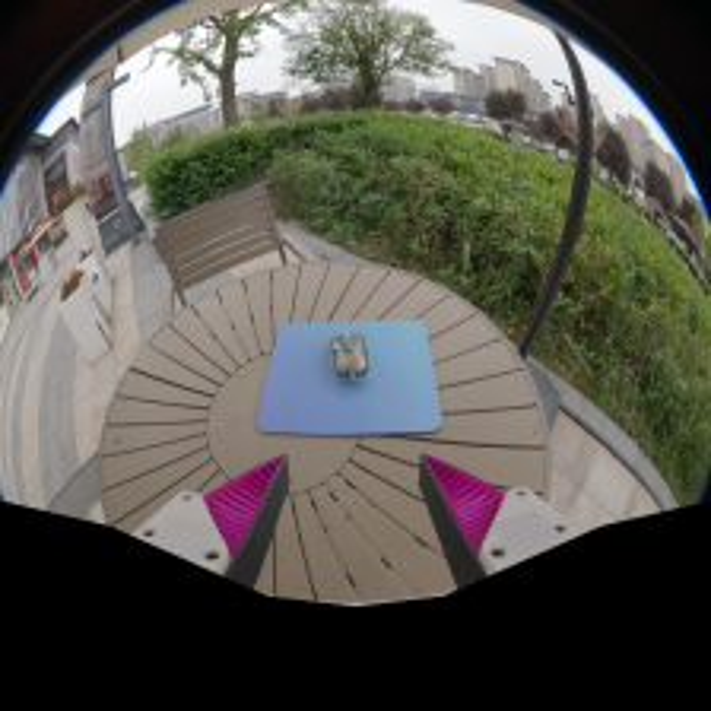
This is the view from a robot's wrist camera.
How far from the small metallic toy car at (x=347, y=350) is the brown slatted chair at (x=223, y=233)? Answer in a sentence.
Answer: That's roughly 0.848 m.
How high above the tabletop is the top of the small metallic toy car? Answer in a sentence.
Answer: It reaches 0.037 m.
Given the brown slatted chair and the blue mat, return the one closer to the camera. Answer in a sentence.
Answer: I'd say the blue mat.
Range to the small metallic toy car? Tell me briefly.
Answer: Somewhere near 0.417 m.
